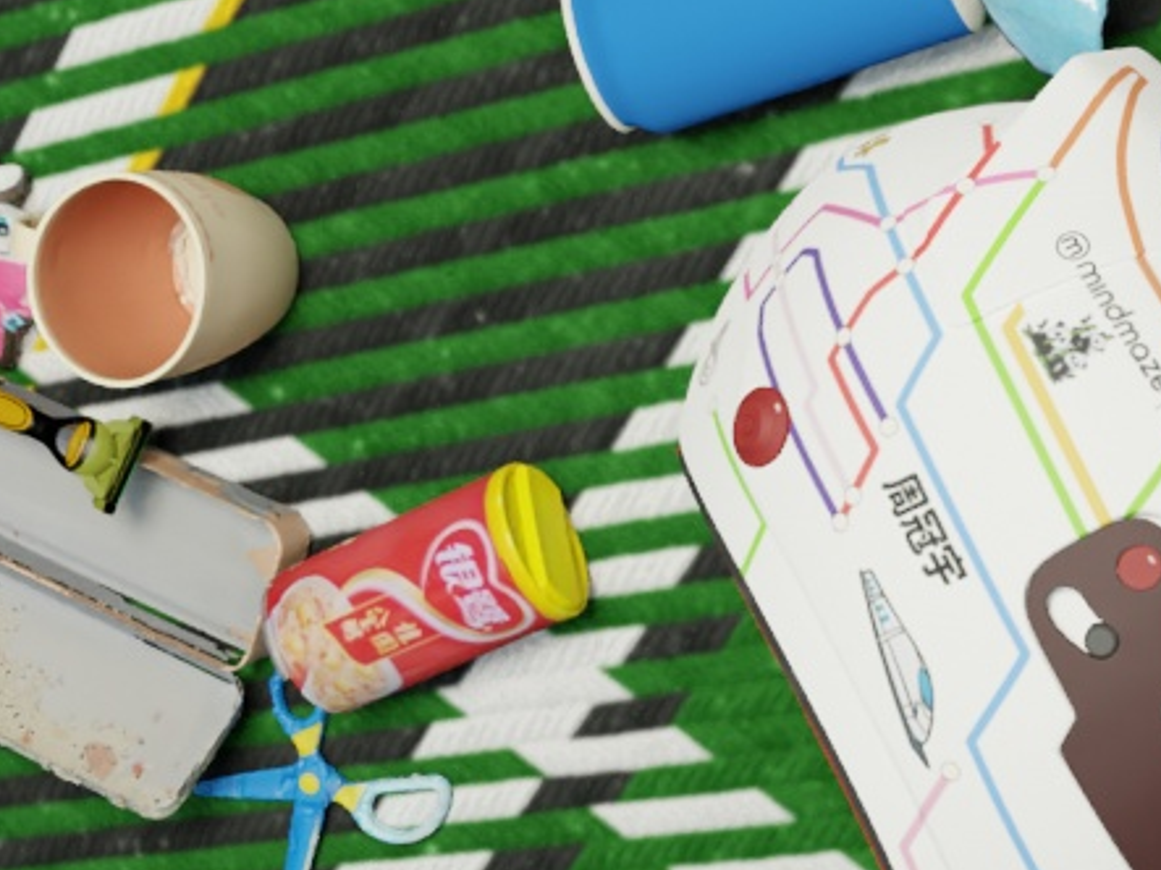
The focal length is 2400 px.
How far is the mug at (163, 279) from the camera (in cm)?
99.4
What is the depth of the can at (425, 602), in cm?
99.1
